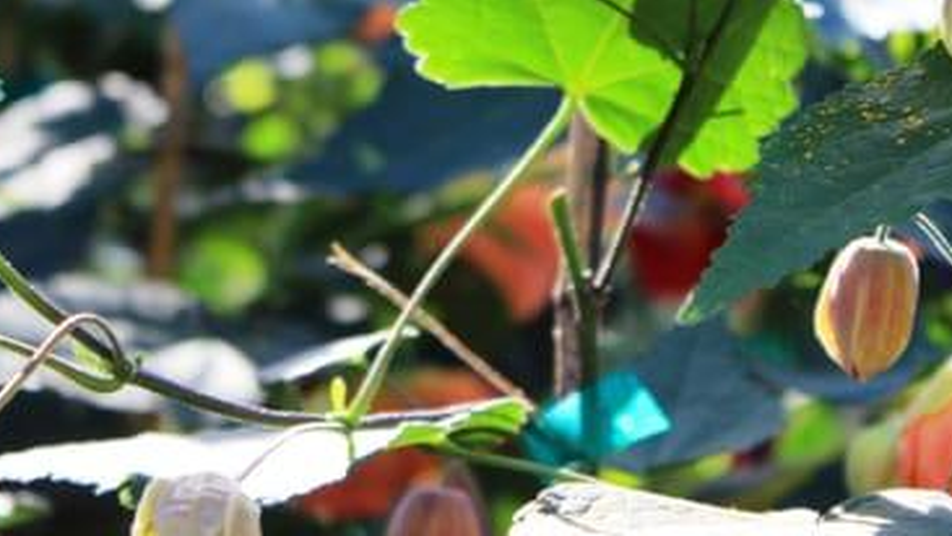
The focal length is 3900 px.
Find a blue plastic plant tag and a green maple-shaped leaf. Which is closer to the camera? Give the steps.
Blue plastic plant tag: at (607, 422), depth ≈ 72.4 cm
Green maple-shaped leaf: at (914, 160), depth ≈ 62.6 cm
Compare the depths: 62.6 < 72.4
Closer to the camera: green maple-shaped leaf
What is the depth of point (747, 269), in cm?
60.9
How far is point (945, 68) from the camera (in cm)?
64.9
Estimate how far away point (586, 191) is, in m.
0.77
